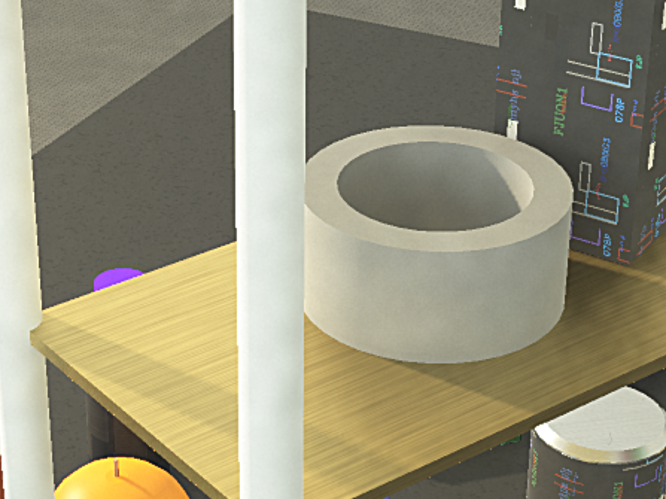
The range from the camera to the box seen at (625,15) is 73.4 cm.
From where the picture was taken, the spot at (122,440) is about 104.9 cm away.
The distance between the lens and the spot at (367,388) is 70.2 cm.
As far as I can tell, the spot at (474,361) is 71.8 cm from the camera.
Seen from the camera, the spot at (70,450) lies at a depth of 110.3 cm.
